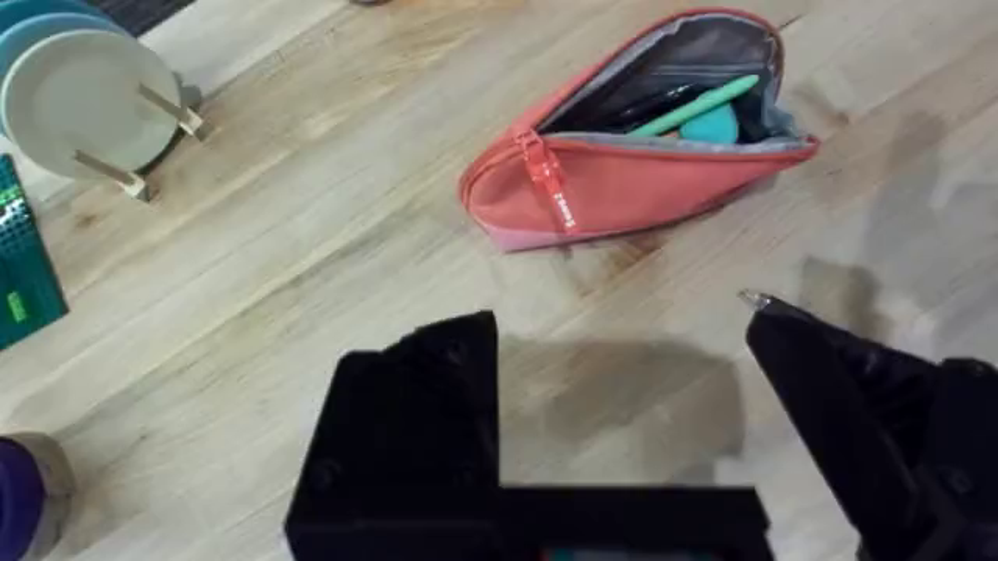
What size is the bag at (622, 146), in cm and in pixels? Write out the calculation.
Real size: about 22.8 cm
Edges: (477, 221), (781, 66)
Size in pixels = sqrt((781 - 477)^2 + (221 - 66)^2) = 341 px
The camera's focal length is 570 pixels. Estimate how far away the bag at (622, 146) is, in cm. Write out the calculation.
Depth = focal length * real size / size in pixels = 570 * 22.8 / 341 = 38.1 cm
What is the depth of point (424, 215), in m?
0.443
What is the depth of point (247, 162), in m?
0.469
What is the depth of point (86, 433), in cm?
44.4
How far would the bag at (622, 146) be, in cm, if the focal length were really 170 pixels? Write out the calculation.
Depth = focal length * real size / size in pixels = 170 * 22.8 / 341 = 11.4 cm
